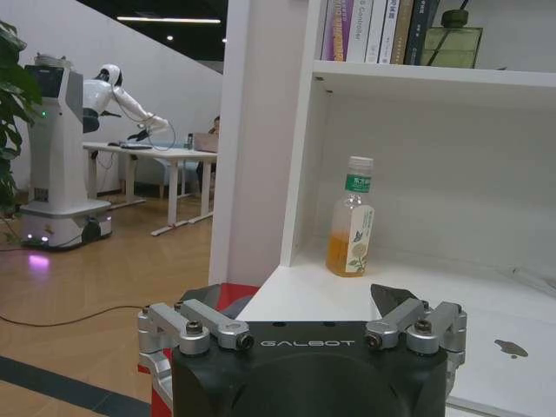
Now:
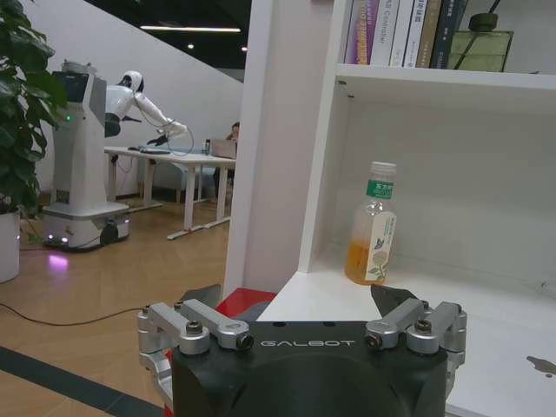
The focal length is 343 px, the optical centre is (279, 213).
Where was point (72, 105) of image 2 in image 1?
[47, 100]
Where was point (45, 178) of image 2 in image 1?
[22, 176]
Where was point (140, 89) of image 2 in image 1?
[118, 83]
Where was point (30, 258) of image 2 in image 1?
[9, 259]
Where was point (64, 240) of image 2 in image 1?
[44, 239]
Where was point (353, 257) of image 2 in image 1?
[333, 250]
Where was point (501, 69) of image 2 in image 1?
[472, 65]
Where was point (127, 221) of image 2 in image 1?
[109, 218]
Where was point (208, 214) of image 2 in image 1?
[193, 209]
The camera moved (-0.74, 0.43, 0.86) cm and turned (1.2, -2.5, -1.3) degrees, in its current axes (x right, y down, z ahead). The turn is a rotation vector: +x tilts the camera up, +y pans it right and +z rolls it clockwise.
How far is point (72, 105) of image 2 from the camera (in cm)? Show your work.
Same point in image 1: (47, 100)
Lens distortion: small
With the camera's turn undone = (47, 100) rotated by (-1.2, 2.5, 1.3) degrees = (72, 106)
Disparity in y = 106 - 105 = 1 px, too small to triangulate
Depth ≈ 235.5 cm
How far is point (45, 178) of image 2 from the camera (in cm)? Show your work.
Same point in image 1: (22, 176)
Lens distortion: small
With the camera's turn undone = (22, 176) rotated by (-1.2, 2.5, 1.3) degrees = (46, 179)
Disparity in x = 46 - 45 = 1 px, too small to triangulate
Depth ≈ 346.3 cm
